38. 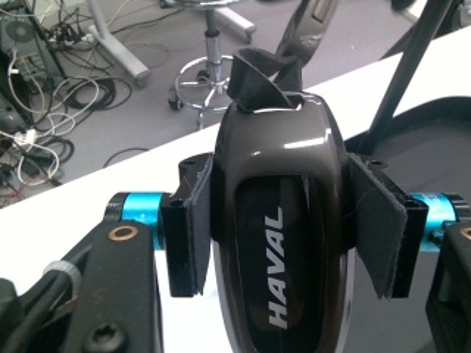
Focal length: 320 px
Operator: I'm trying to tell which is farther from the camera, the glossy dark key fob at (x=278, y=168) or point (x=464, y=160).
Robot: point (x=464, y=160)
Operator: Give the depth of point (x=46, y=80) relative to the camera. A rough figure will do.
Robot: about 132 cm
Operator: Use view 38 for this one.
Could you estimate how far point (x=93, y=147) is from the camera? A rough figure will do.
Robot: about 118 cm
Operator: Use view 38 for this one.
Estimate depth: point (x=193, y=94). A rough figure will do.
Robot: about 131 cm
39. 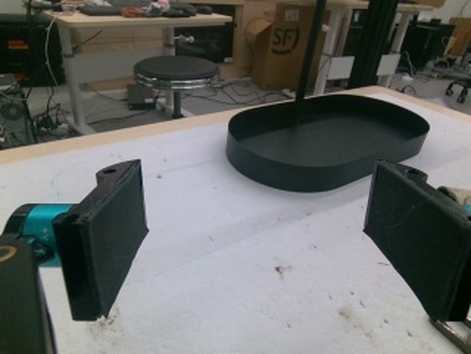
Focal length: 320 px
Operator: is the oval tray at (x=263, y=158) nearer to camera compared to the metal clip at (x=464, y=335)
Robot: no
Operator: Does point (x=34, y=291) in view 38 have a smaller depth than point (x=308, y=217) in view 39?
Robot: yes
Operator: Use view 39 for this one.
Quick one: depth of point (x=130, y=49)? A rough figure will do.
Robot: about 172 cm
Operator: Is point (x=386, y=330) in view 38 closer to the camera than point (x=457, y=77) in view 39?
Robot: yes
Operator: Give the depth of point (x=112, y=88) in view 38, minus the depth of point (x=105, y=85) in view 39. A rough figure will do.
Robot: -96 cm
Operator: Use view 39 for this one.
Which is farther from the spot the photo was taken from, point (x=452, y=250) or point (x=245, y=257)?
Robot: point (x=245, y=257)
